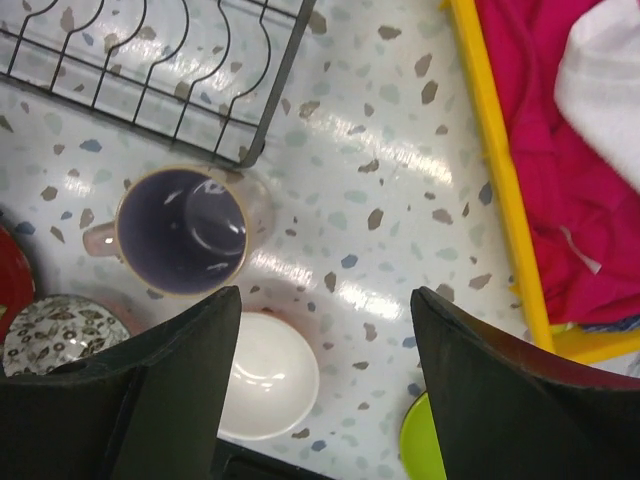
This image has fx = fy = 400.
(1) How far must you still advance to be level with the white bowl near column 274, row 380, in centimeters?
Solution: The forward distance from the fingertips along the gripper's pointing direction to the white bowl near column 274, row 380 is 6.5cm.
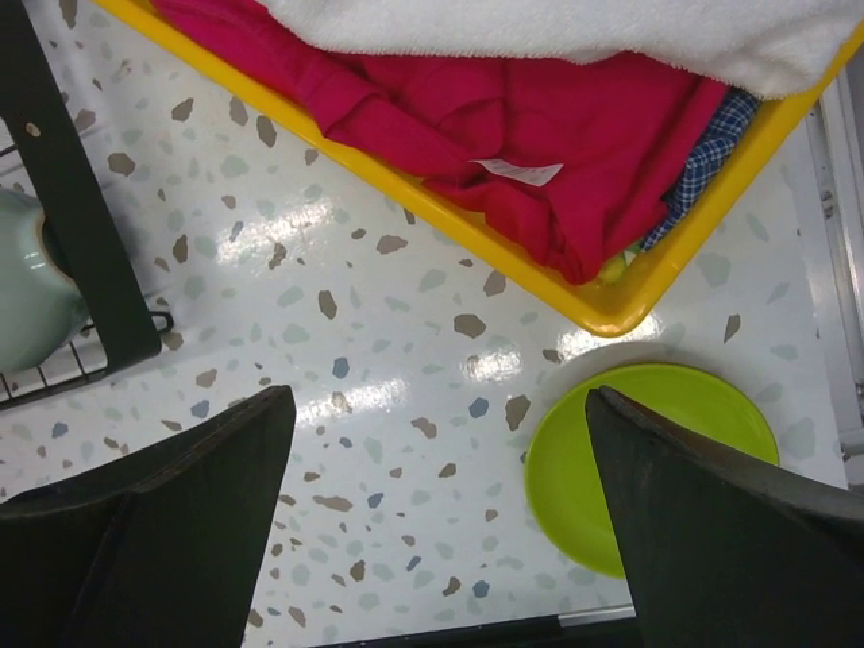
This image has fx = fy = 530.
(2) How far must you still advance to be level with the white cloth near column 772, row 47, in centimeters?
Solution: The forward distance from the fingertips along the gripper's pointing direction to the white cloth near column 772, row 47 is 14.7cm.
